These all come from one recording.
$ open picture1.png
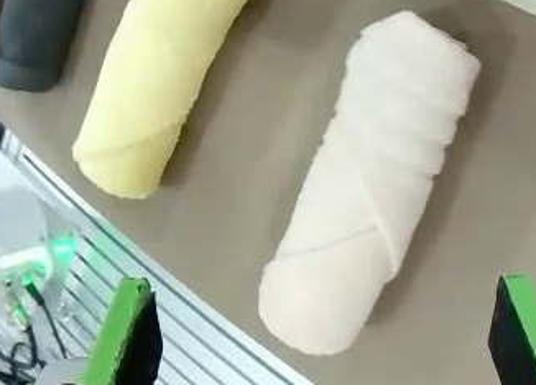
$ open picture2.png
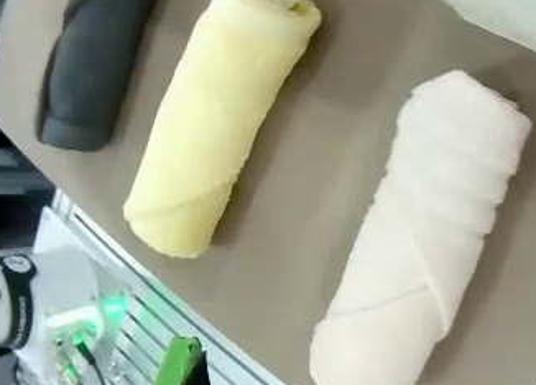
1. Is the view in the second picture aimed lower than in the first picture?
no
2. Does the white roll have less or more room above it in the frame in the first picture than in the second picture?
less
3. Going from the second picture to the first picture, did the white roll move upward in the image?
yes
